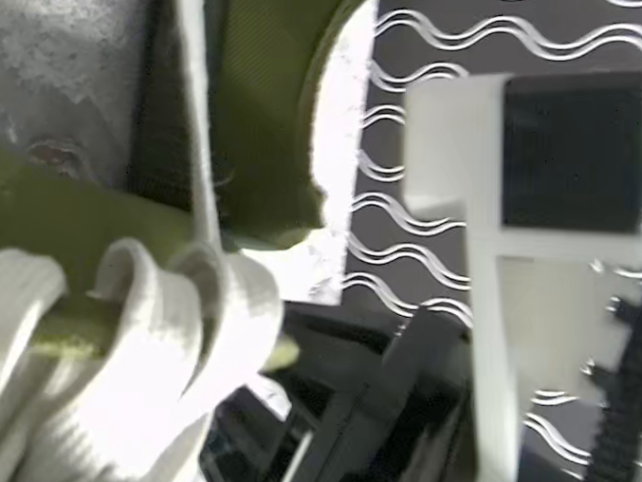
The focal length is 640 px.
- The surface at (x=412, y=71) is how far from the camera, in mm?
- The depth is 621 mm.
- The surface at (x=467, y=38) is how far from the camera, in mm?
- The depth is 601 mm.
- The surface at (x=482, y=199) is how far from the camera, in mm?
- The depth is 152 mm.
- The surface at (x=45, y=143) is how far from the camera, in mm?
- The depth is 170 mm.
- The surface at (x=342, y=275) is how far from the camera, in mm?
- The depth is 645 mm.
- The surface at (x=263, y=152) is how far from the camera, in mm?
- The depth is 206 mm.
